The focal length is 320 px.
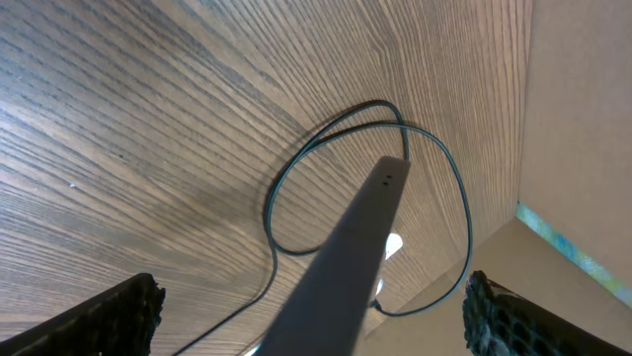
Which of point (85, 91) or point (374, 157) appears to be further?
point (374, 157)

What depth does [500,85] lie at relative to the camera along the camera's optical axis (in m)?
0.389

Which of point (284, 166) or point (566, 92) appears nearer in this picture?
point (284, 166)

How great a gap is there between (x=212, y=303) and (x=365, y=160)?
248 mm

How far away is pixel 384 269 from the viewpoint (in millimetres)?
576

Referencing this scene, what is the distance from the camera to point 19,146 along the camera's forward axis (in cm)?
18.9

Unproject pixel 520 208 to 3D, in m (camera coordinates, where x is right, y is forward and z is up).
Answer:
(0.450, 0.703, -0.065)

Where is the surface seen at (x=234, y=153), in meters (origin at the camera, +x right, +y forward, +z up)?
(-0.068, 0.266, 0.021)

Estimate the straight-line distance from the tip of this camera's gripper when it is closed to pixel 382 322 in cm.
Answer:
76.7

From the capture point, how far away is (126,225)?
0.258 m

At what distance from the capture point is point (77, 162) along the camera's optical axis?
210 millimetres

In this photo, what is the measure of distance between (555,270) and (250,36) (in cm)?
76.8

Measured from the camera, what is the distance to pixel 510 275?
70.1 cm

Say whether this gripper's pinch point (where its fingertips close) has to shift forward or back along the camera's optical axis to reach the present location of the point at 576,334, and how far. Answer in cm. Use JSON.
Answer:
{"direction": "back", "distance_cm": 3.4}

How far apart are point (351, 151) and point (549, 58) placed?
0.828ft

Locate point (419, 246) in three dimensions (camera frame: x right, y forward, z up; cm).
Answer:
(18.7, 58.7, -12.5)

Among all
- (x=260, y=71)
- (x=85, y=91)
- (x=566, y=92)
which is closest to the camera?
(x=85, y=91)

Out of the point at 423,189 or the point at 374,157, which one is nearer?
the point at 374,157

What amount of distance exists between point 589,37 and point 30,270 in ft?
1.717

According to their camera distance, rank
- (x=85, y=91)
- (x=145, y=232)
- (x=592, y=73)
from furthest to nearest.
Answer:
(x=592, y=73), (x=145, y=232), (x=85, y=91)

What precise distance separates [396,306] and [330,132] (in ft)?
1.922

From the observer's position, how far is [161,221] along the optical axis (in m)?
0.272

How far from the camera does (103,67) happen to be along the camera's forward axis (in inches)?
7.26

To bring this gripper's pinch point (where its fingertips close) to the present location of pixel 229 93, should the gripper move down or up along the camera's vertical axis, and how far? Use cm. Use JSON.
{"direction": "up", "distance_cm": 9.5}

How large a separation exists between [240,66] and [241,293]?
28.6cm

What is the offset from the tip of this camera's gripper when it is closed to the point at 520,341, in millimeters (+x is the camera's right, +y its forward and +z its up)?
(48, -22, -4)

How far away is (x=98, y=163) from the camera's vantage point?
217mm
